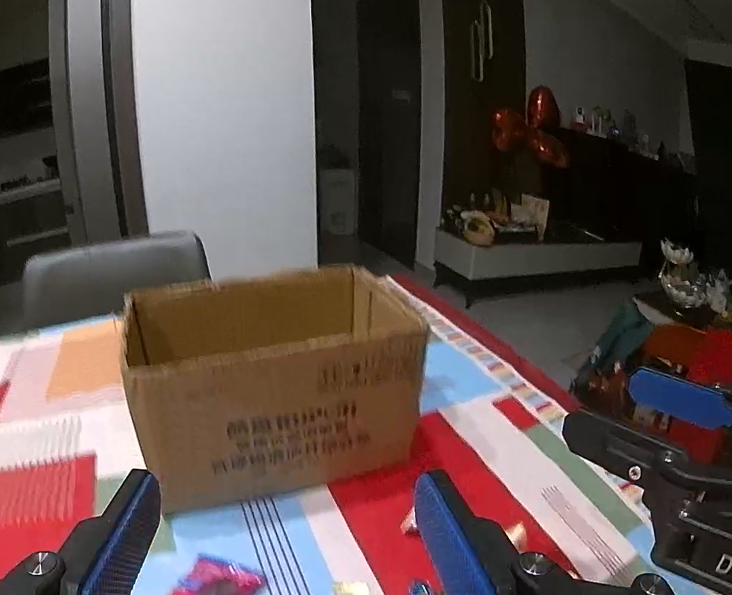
Operator: From this vantage point, how far off is pixel x=614, y=100? Give it in meters. Leave out the unit.
Robot: 3.06
Operator: Compared with pixel x=181, y=114, is pixel x=214, y=590 closer to the camera?
Robot: Yes
Operator: Which of these two is further from the camera: pixel x=481, y=273, pixel x=251, y=9?
Robot: pixel x=481, y=273
Operator: Work out how far pixel x=97, y=380 is from the camera's viewpoint. Give it in meters. Leave out the unit.
Robot: 0.50
Operator: I need the actual distance from pixel x=251, y=9 to pixel x=97, y=380, not the on-screen one. Give it in meters. Leave out the unit.
Robot: 1.29
Operator: Tell me the distance between the camera and pixel x=606, y=164. Give it in meters. Leave out the unit.
Robot: 3.01
Operator: dist pixel x=481, y=273 to pixel x=181, y=114? Give it in meters. Leave out the unit.
Robot: 1.83
